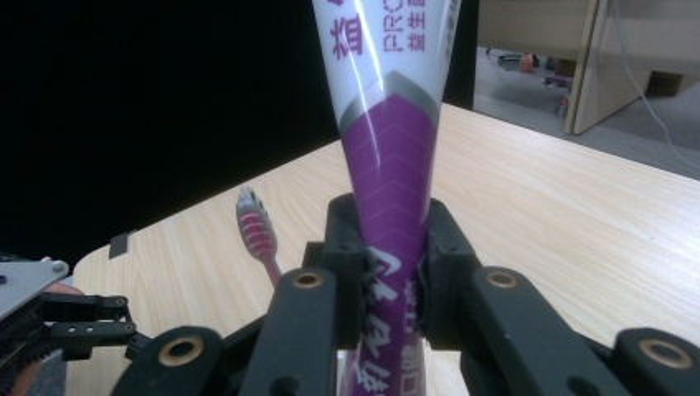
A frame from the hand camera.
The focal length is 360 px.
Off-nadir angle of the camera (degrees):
54
